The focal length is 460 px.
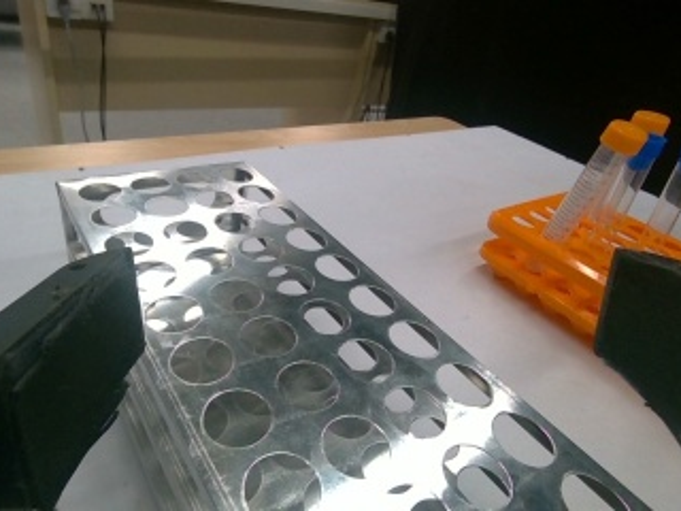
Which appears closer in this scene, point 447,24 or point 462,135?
point 462,135

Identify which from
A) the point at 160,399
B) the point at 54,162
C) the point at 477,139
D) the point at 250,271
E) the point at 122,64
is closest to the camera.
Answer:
the point at 160,399

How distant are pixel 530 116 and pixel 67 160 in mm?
1284

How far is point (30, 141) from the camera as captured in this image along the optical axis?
6.126 feet

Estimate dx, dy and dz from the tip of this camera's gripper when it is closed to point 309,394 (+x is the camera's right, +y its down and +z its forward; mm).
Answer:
(-14, 35, 24)

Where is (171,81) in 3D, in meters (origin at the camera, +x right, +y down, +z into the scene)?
(-0.569, -0.583, 1.513)

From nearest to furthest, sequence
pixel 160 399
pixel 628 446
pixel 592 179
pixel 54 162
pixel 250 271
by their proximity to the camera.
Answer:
pixel 160 399
pixel 250 271
pixel 628 446
pixel 592 179
pixel 54 162

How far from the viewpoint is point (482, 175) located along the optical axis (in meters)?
0.535

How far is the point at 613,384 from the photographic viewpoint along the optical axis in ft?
0.917

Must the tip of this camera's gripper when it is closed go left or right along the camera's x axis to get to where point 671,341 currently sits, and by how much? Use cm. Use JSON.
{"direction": "right", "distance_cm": 5.0}

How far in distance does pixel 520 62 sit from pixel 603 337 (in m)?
1.467

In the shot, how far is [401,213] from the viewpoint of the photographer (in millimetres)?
414

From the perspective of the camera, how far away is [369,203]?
16.58 inches

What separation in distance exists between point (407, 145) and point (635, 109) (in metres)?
0.868

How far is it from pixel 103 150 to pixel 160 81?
119.2 cm

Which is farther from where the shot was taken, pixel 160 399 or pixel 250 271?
pixel 250 271

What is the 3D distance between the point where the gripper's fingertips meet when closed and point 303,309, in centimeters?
6.0

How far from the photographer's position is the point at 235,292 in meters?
0.170

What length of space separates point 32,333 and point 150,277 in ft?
0.367

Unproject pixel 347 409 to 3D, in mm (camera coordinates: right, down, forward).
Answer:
(2, 45, 135)

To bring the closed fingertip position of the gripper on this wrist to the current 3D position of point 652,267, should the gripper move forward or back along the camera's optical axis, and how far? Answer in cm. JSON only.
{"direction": "back", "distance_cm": 3.0}

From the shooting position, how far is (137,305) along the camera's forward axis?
0.283ft

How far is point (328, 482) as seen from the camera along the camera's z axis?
0.115 m

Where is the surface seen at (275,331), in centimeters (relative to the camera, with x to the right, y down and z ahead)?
(-2.2, 2.6, 15.7)

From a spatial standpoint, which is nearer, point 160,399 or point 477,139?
point 160,399

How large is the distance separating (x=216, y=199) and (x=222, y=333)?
0.307 feet

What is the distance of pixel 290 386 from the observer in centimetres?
13.8
